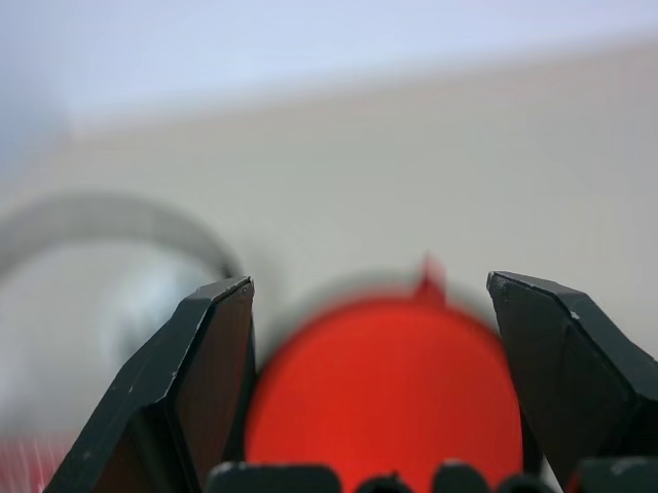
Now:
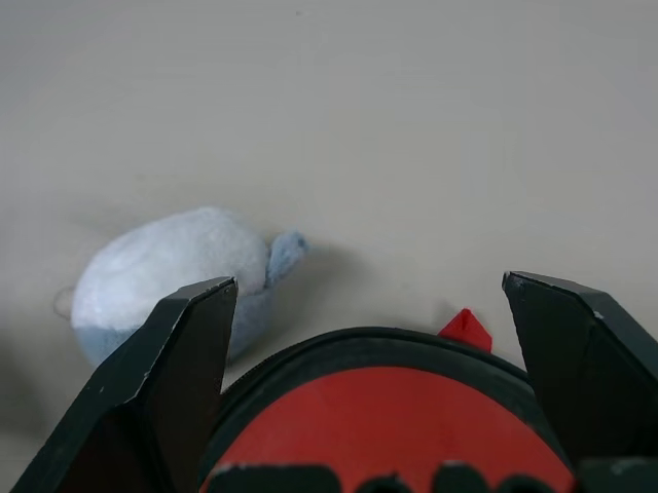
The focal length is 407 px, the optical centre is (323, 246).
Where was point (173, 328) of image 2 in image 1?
on the gripper
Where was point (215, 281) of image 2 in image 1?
on the gripper
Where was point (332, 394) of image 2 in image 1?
out of view
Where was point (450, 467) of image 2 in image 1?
on the gripper
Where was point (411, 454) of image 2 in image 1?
out of view
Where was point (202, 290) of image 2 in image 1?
on the gripper
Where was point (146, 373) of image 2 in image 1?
on the gripper
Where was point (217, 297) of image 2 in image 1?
on the gripper
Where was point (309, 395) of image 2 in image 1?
out of view
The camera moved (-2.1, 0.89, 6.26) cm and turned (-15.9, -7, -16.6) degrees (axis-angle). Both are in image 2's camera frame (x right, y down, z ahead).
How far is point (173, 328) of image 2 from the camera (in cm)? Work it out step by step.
Match in image 1: it moves with the camera, so can't triangulate
Depth by eye ≈ 6.9 cm
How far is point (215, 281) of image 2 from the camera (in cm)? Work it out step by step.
Match in image 1: it moves with the camera, so can't triangulate
Depth by eye ≈ 9.6 cm
